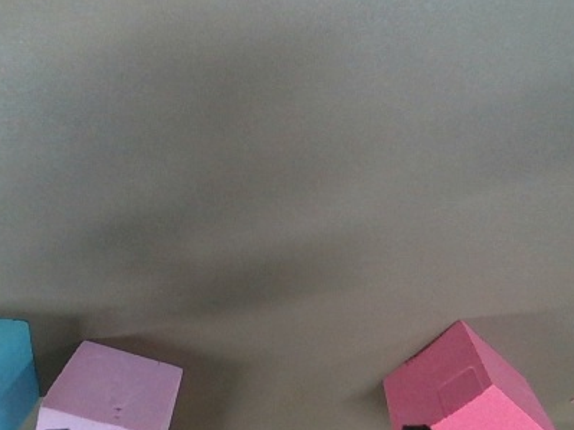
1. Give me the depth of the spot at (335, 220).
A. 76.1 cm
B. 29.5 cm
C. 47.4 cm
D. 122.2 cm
B
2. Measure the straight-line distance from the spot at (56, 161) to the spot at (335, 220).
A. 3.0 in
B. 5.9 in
B
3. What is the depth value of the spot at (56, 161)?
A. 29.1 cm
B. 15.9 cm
A
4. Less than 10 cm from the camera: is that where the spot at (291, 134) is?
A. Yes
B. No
B
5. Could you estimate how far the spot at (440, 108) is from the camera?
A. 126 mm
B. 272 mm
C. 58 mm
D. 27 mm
B
